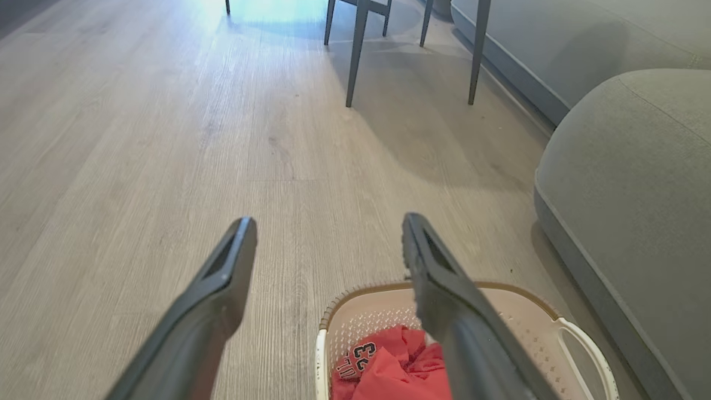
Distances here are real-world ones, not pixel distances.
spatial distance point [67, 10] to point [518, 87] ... 1850 millimeters
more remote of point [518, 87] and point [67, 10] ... point [67, 10]
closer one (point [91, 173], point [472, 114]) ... point [91, 173]
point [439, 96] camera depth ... 1181 millimeters
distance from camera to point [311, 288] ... 637 millimeters
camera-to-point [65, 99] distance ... 975 millimeters
